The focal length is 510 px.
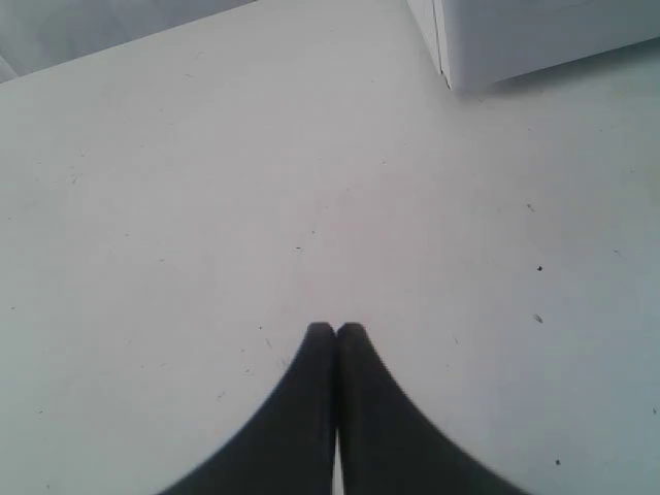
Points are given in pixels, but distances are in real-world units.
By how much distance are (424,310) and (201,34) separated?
1.676 ft

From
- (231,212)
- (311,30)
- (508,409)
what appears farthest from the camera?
(311,30)

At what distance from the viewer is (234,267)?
35.5 centimetres

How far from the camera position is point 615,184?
0.324 metres

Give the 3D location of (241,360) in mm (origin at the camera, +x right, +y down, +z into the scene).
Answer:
(-50, 78, 293)

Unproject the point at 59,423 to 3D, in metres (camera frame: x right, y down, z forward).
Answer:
(-0.154, 0.114, 0.294)

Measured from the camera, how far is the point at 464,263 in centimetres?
30.6

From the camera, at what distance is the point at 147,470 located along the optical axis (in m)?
0.257

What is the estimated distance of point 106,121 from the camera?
55.9 cm

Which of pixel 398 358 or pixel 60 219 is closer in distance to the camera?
pixel 398 358

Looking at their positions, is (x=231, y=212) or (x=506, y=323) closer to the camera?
(x=506, y=323)

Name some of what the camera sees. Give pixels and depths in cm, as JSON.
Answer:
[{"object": "table", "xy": [155, 227], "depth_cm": 41.2}]

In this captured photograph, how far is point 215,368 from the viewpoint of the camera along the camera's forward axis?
0.293 meters

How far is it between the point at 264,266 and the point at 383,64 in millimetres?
260

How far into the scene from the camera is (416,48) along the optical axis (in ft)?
1.655

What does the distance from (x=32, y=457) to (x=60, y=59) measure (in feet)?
2.200

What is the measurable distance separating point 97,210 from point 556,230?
0.368 metres

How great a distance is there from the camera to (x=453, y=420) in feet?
0.775
